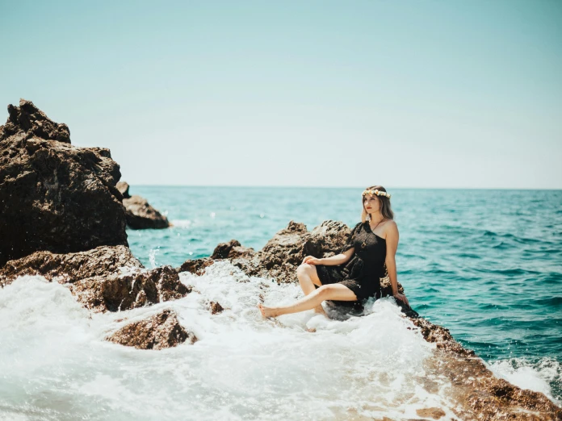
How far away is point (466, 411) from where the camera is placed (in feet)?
13.4

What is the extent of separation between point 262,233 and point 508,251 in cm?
1283

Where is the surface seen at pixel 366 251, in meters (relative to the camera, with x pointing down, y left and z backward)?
(0.67, -1.39, -6.64)

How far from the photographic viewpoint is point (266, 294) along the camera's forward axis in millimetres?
7281

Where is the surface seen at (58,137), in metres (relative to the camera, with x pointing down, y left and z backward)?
(-1.53, 4.65, -8.34)

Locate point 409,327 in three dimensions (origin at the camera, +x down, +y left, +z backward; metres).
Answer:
(1.67, -1.84, -5.84)

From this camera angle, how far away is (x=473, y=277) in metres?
12.5

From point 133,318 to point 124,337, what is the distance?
47 centimetres

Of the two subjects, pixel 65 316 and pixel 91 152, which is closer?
pixel 65 316

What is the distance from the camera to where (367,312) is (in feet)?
21.0

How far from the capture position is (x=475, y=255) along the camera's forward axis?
53.9 ft

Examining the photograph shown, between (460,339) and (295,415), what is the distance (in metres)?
4.67

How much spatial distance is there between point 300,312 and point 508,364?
3153 mm

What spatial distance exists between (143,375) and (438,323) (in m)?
6.09

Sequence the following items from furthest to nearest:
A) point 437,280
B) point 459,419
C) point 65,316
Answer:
point 437,280 → point 65,316 → point 459,419

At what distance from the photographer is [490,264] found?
14322 mm

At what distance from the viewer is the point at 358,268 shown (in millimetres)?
6608

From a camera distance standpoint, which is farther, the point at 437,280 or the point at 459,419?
the point at 437,280

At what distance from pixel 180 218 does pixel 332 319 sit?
2874cm

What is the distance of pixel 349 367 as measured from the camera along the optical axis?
4.82m

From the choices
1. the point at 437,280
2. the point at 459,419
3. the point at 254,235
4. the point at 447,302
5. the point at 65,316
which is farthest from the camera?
the point at 254,235

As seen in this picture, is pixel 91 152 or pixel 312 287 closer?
pixel 312 287

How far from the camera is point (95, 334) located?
17.3 feet
